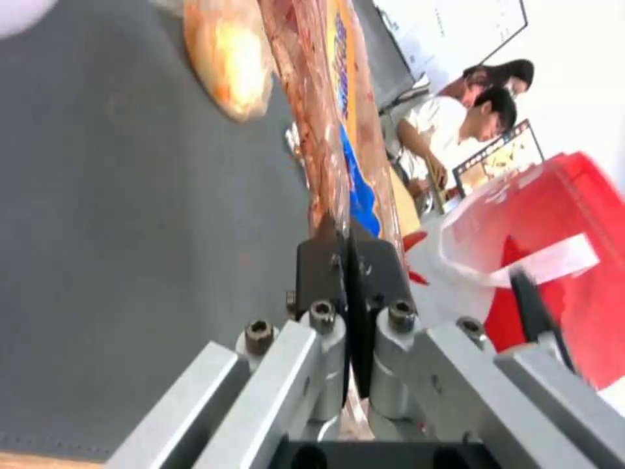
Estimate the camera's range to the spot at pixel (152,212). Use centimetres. around 20.2 centimetres
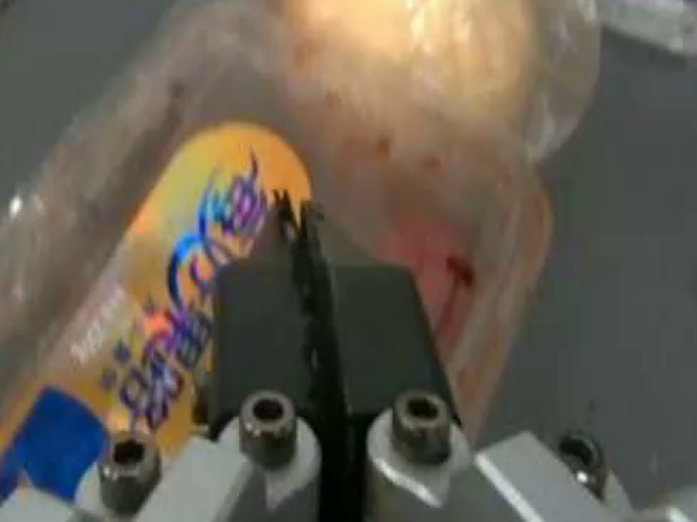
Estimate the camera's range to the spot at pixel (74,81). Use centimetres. around 21.8 centimetres
